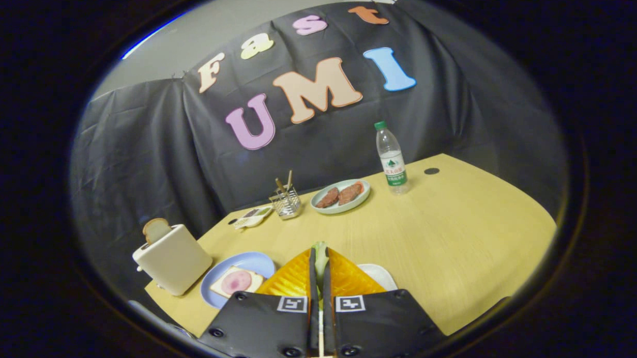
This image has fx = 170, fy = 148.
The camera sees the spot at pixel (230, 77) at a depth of 79cm.
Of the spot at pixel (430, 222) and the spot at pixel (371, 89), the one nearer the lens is the spot at pixel (430, 222).
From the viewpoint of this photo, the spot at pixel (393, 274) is 21cm away.
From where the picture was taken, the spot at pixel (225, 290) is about 21cm away.
